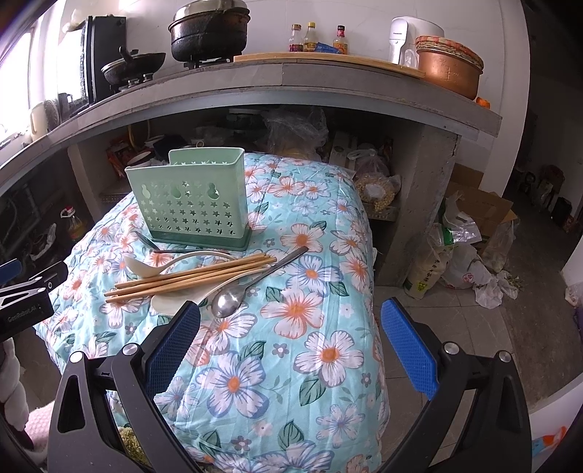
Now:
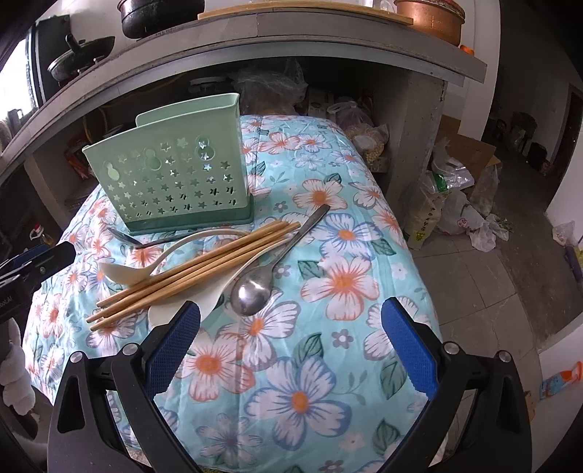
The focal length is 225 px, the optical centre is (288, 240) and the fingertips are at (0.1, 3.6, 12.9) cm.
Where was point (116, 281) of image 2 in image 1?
[134, 272]
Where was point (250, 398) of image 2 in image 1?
[201, 372]
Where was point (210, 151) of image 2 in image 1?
[216, 193]
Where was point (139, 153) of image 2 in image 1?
[166, 184]
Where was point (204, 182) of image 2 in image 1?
[211, 214]
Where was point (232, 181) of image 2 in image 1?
[231, 217]
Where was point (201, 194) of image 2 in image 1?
[208, 223]
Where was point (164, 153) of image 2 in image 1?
[184, 188]
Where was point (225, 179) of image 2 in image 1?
[226, 215]
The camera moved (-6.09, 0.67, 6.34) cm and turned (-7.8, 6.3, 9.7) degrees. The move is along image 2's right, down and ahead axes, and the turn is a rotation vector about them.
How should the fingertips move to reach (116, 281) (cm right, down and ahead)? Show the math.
Same point in image 1: (134, 272)
Lens distortion: too large to triangulate
Depth: about 18.5 cm
Right of the camera: about -18.4 cm
Down from the camera: about 4.4 cm
From the fingertips = (right, down, depth) - fingertips = (-18.4, 4.4, 18.5) - (0.1, 3.6, 12.9) = (-18.5, 0.8, 5.6) cm
Between the fingers? no
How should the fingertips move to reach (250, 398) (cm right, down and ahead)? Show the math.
Same point in image 1: (201, 372)
Lens distortion: too large to triangulate
Depth: about 13.6 cm
Right of the camera: about -2.9 cm
Down from the camera: about 11.9 cm
From the fingertips = (right, down, depth) - fingertips = (-2.9, 11.9, 13.6) - (0.1, 3.6, 12.9) = (-3.0, 8.3, 0.7) cm
Between the fingers? no
